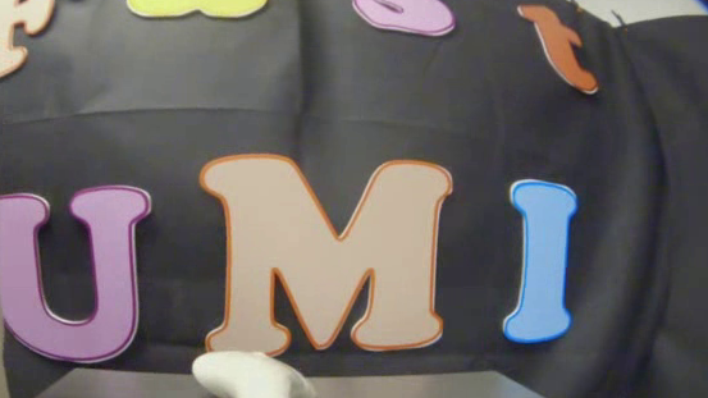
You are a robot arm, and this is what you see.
**Roughly how far is the spot at pixel x=435, y=392 from the spot at pixel x=544, y=161 in the actual scene (inches)? Round it.**
19 inches

**In this picture, how far from the camera is the spot at pixel x=113, y=90 (inches)? Round it.**
21 inches

**Estimate depth: the spot at pixel x=113, y=60. I need it in inches. Round it.**
21 inches

**Estimate how far the spot at pixel x=113, y=60 lies from the spot at pixel x=117, y=188 in the physical scene. I need it in inches. Round it.**
10 inches

**Let me know whether the spot at pixel x=213, y=213 is farther from the camera than 9 inches. Reply YES or NO.**
YES

**Along the viewing direction, how far away is the spot at pixel x=544, y=161 (inches)? Round it.**
27 inches

**Estimate depth: the spot at pixel x=435, y=392. I need it in inches. Round it.**
16 inches

**Quick one: depth of the spot at pixel x=117, y=188 (inches)? Round it.**
20 inches

